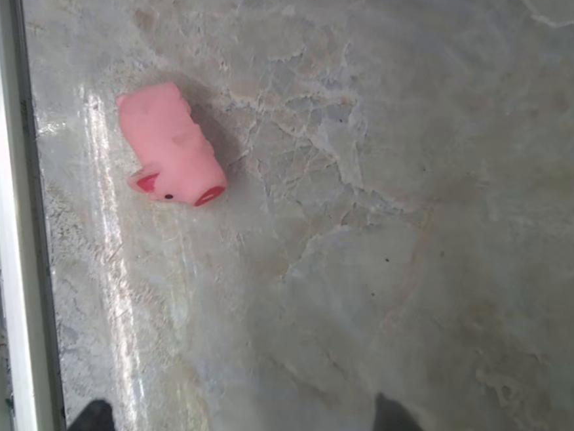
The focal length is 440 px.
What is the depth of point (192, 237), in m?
0.178
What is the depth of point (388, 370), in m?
0.171
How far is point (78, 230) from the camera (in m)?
0.180
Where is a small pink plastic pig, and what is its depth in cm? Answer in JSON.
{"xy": [182, 175], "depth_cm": 15.1}
